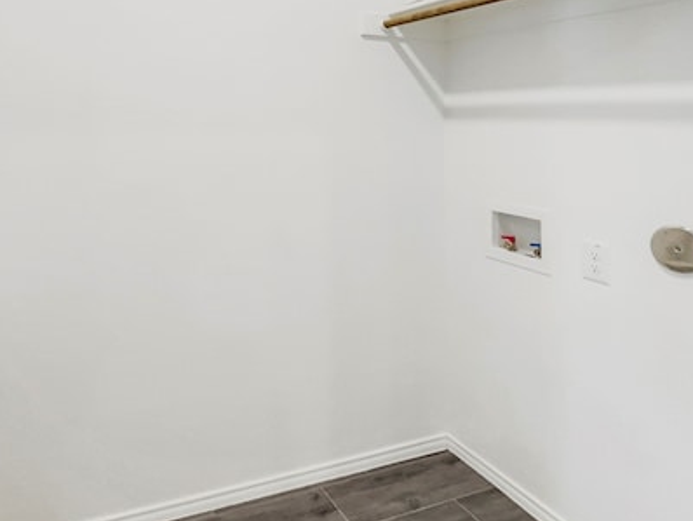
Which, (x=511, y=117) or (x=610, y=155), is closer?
(x=610, y=155)

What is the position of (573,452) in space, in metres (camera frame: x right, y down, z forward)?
(0.65, 0.54, 1.96)

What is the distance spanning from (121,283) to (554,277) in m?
1.25

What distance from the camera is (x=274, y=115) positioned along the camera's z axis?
2.20 metres

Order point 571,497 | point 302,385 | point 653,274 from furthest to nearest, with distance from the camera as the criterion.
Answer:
point 302,385 → point 571,497 → point 653,274

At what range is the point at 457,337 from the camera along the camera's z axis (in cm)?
248

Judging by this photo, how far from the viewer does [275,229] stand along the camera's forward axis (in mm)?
2252

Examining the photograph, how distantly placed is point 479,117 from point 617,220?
2.31 ft

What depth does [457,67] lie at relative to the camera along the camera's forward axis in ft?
7.82

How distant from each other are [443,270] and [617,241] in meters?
0.87

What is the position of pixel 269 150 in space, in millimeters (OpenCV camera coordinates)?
(-239, -343, 2212)

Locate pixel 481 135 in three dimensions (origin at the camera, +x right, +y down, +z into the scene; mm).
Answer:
(444, -412, 2269)

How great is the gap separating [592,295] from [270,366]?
3.44 feet

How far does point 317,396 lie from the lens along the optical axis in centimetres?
239

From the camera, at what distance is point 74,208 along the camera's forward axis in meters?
2.01

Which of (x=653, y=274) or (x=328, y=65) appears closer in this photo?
(x=653, y=274)

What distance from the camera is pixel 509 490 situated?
2253 mm

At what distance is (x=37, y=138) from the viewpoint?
1.95 meters

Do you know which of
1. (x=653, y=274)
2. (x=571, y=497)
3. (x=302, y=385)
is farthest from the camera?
(x=302, y=385)

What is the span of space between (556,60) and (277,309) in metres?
1.14

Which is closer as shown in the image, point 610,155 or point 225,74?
point 610,155

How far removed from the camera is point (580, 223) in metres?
1.84

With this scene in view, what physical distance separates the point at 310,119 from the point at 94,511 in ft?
4.42
